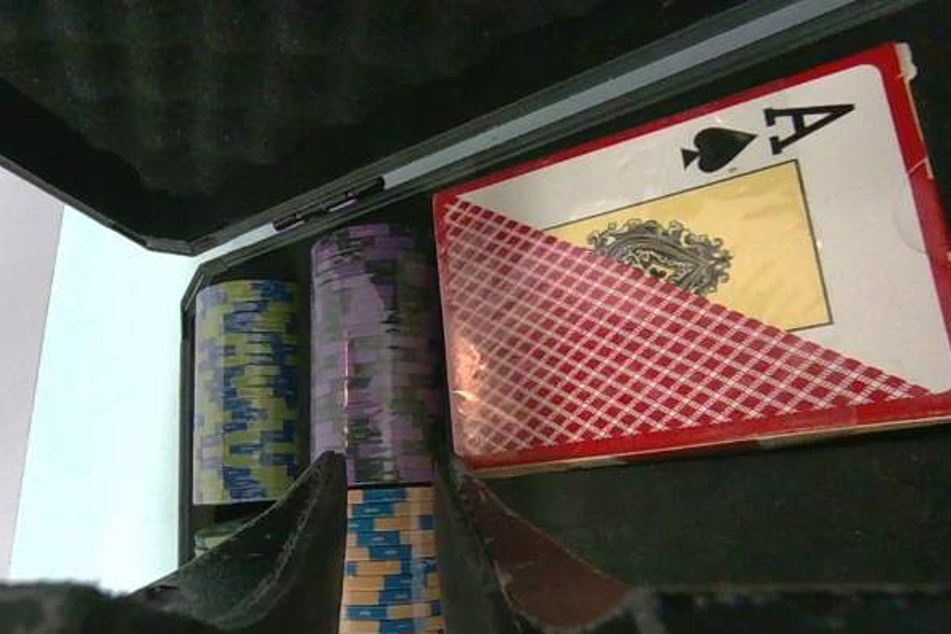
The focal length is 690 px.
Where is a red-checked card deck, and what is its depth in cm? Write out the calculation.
Location: (700, 277)
Edges: (657, 123), (730, 446)
Size in pixels = √((730 - 657)² + (446 - 123)²) = 331 px
Physical size ≈ 6.5 cm
Depth = focal length × physical size / size in pixels = 690 × 6.5 / 331 = 13.5 cm
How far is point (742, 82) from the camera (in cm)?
14.0
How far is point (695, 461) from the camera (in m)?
0.134
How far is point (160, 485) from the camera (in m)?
0.329
